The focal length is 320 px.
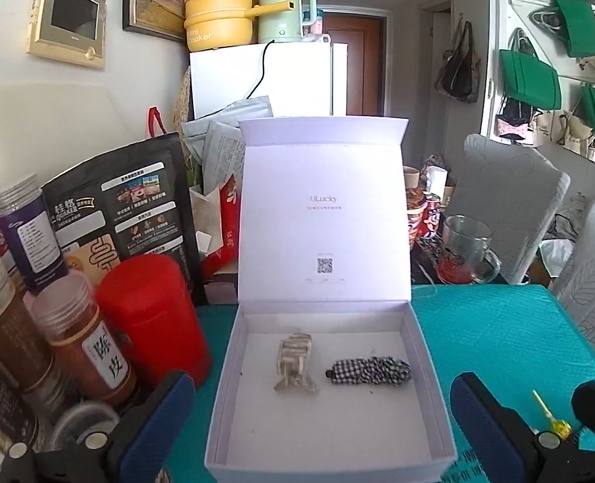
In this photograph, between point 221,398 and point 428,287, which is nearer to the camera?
point 221,398

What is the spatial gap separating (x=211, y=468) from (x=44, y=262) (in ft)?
0.817

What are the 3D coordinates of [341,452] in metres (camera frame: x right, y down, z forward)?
(0.042, 0.207, 0.262)

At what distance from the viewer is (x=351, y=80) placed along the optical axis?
3.494m

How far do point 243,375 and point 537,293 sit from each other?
0.484 metres

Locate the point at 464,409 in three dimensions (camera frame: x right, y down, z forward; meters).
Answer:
(0.055, 0.054, 0.084)

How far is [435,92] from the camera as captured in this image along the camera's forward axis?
8.092ft

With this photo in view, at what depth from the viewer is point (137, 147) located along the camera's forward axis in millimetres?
345

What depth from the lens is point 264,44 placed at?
0.865 meters

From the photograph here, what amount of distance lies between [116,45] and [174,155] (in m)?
0.442

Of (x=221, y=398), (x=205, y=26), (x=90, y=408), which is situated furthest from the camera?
(x=205, y=26)

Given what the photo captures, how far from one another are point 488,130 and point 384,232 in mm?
1762

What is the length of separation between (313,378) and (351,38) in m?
3.934

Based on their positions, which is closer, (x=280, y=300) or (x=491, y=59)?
(x=280, y=300)

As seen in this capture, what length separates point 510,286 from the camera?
44.8 cm

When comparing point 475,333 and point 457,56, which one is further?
point 457,56

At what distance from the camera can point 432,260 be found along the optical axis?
1.888ft

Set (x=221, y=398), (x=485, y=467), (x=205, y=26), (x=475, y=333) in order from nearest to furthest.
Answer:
(x=485, y=467) < (x=221, y=398) < (x=475, y=333) < (x=205, y=26)

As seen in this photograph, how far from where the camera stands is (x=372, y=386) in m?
0.330

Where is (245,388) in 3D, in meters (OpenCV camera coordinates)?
(-0.063, 0.167, 0.336)

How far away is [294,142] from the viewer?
0.432m

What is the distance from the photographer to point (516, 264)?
27.05 inches

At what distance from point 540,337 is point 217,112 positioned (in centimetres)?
69.6
